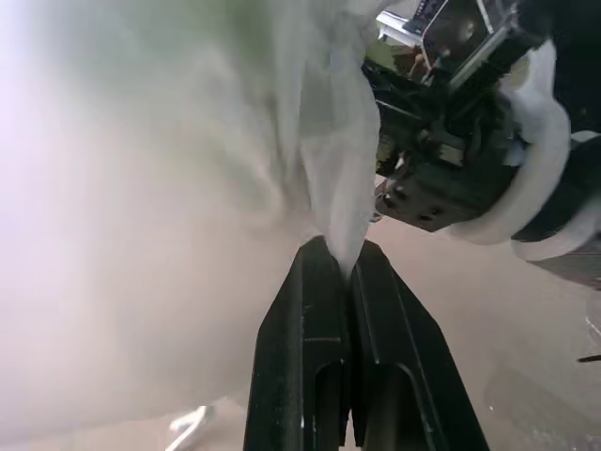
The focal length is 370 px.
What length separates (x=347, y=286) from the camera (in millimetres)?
71

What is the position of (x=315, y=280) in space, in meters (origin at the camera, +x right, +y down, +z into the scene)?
(0.003, 0.010, 0.071)

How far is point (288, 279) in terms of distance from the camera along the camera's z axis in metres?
0.075

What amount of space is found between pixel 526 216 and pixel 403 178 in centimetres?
4.3

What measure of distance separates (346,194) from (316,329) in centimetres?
2.9

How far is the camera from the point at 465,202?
12.4 centimetres

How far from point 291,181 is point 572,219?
0.317ft

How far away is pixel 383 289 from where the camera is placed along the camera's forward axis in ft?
0.222

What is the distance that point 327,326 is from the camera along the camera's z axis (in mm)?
62

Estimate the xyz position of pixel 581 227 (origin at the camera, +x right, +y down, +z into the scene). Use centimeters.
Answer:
(9.3, 0.0, 12.1)

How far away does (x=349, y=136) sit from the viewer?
7.8 cm

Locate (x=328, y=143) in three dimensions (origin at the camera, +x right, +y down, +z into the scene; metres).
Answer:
(0.006, -0.019, 0.082)

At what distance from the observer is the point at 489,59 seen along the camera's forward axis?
0.331 feet

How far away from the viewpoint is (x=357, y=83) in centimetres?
8.3

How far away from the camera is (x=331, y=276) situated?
0.071m

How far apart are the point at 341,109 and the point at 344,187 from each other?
19 millimetres
